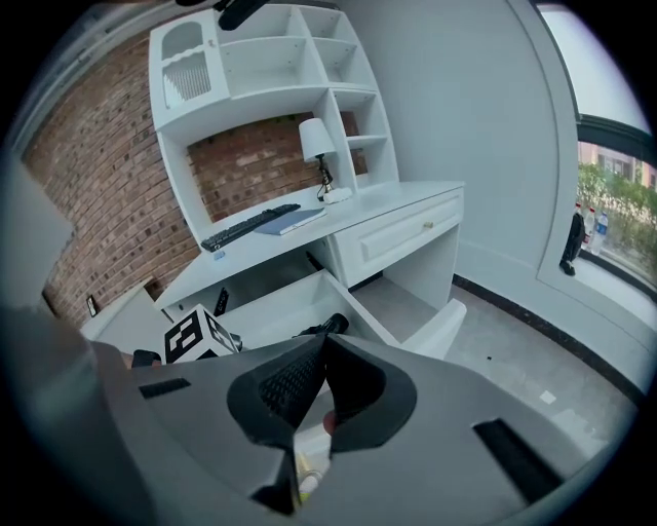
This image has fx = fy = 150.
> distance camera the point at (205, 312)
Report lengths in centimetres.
15.6
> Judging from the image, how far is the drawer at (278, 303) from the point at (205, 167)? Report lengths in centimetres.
81.5
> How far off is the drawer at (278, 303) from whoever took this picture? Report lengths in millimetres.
374
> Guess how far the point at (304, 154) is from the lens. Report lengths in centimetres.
63.4
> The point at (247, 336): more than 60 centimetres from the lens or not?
no
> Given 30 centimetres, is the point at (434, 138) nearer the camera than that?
no
